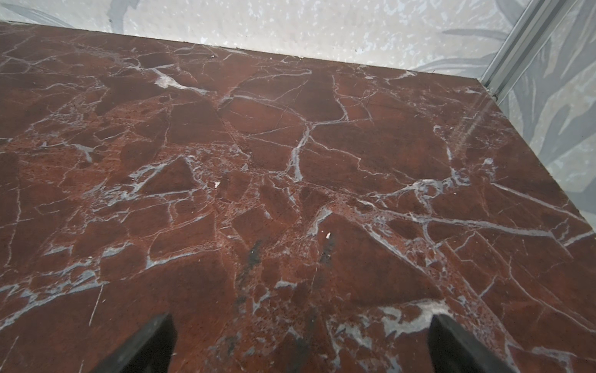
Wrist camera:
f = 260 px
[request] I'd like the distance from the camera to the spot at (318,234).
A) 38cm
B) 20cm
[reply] B) 20cm
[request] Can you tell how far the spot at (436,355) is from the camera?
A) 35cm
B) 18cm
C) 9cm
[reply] C) 9cm
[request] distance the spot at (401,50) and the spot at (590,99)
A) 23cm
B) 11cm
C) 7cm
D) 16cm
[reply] A) 23cm
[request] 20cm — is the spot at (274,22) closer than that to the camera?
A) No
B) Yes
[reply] A) No
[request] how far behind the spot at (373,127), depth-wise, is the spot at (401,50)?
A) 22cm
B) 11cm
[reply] B) 11cm
